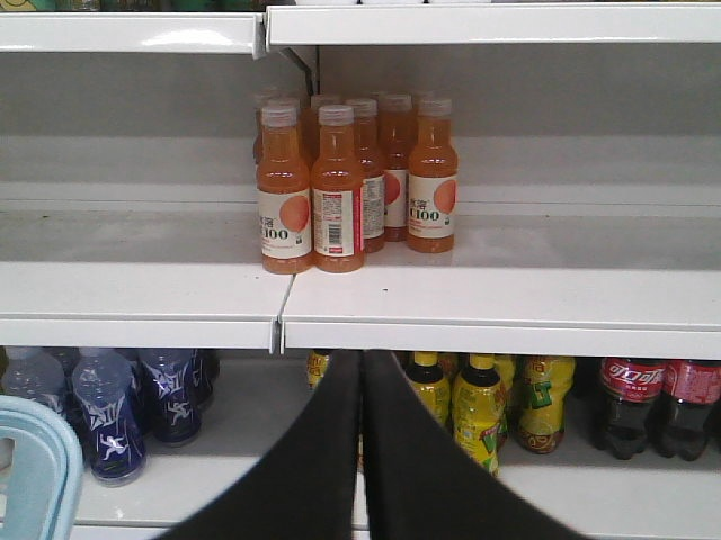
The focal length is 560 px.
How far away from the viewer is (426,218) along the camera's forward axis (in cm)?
72.0

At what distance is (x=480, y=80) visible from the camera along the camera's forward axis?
2.648ft

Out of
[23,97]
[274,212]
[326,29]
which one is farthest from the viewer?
[23,97]

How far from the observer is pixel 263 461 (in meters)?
0.074

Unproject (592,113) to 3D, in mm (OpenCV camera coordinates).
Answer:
(339, -204, 813)

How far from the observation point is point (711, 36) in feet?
1.457

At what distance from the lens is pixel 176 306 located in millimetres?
610

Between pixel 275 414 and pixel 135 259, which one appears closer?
pixel 135 259

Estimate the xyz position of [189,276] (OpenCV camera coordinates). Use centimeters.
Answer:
(-20.4, 2.8, 67.8)

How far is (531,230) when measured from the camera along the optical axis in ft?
2.654

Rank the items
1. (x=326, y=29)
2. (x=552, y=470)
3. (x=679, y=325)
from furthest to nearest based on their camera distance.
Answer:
(x=552, y=470) > (x=679, y=325) > (x=326, y=29)

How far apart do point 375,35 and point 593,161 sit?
509mm

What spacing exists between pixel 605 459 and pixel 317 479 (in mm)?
848

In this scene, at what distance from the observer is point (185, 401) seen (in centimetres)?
81.6

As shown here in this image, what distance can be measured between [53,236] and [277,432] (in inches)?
17.02

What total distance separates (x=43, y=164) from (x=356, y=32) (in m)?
0.653

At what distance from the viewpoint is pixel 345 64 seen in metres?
0.813

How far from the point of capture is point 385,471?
0.242ft

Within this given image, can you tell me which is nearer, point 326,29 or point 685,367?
point 326,29

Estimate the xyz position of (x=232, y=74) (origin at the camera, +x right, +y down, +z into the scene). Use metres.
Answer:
(-0.184, -0.262, 0.821)

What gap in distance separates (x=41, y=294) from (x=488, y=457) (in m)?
0.572

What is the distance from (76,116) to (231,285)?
16.63 inches

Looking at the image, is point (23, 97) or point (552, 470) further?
point (23, 97)
